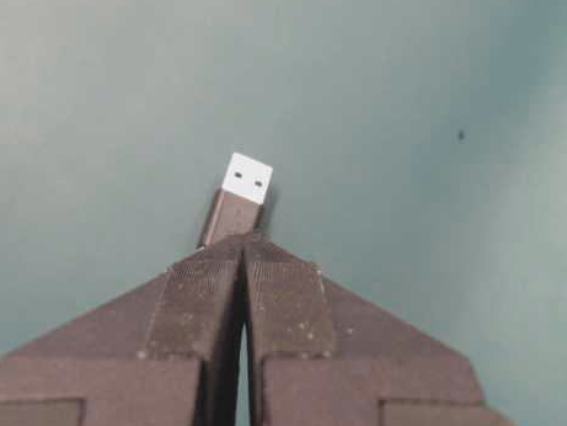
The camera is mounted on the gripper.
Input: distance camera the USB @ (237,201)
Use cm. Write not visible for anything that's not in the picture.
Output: Roughly 17.5 centimetres
